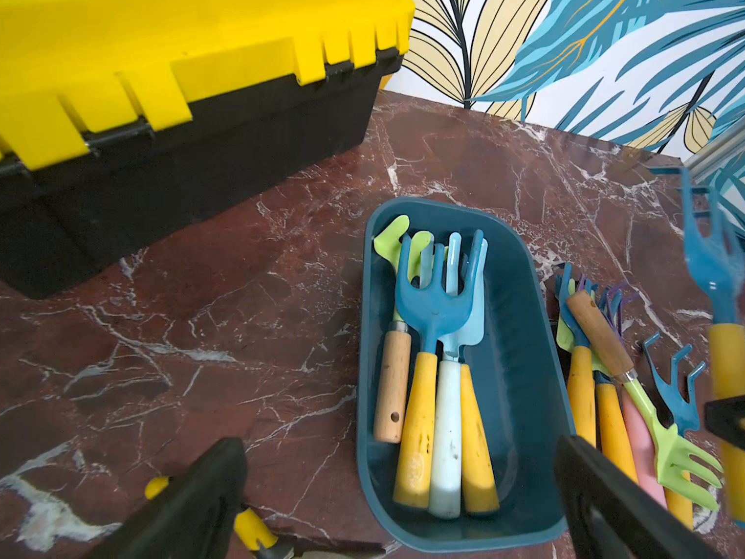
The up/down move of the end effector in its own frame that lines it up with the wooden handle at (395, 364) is 10 centimetres down.
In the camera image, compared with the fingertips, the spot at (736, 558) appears lower.
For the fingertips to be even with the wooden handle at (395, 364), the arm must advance 14 centimetres.
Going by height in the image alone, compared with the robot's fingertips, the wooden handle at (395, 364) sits higher.
